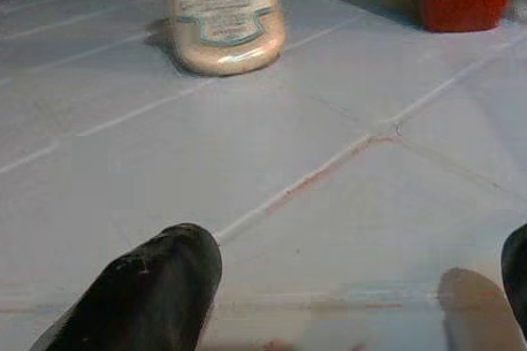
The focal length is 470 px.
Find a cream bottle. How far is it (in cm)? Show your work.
Position in the image: (220, 10)
Edges: (168, 17), (279, 1)
Span in pixels = sqrt((279 - 168)**2 + (17 - 1)**2) = 112 px
True span ~ 5.7 cm
Depth = focal length * true span / span in pixels = 470 * 5.7 / 112 = 23.9 cm
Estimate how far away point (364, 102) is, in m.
0.221
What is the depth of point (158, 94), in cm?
24.7
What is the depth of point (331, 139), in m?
0.196
